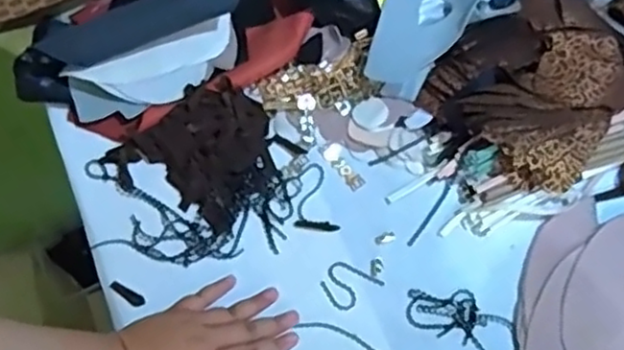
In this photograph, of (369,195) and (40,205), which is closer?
(369,195)

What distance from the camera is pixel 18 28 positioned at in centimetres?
73.7

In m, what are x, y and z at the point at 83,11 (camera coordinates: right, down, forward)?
(-0.251, -0.180, 0.739)

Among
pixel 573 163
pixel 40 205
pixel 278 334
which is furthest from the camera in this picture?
pixel 40 205

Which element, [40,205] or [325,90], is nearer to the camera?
[325,90]

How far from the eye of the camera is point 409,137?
0.717 m

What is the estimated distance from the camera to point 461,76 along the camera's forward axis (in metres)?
0.708

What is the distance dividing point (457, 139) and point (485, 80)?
0.213 ft

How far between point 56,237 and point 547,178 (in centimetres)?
104.0

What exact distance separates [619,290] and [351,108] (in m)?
0.314

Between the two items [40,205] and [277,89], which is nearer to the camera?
[277,89]

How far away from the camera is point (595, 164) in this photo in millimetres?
710

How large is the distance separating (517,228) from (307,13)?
30.9 cm

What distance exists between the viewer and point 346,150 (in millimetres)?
715

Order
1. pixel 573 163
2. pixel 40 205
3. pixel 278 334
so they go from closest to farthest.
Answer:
pixel 278 334
pixel 573 163
pixel 40 205

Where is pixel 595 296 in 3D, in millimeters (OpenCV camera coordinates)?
(270, 116, 677)

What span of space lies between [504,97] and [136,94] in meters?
0.365

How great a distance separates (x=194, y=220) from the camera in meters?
0.671

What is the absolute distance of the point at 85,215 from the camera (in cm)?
66.8

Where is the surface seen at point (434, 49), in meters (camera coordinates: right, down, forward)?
(0.127, -0.132, 0.728)

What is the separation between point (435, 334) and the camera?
65.3cm

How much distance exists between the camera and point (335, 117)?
2.378ft

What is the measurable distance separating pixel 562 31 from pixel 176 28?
15.33 inches
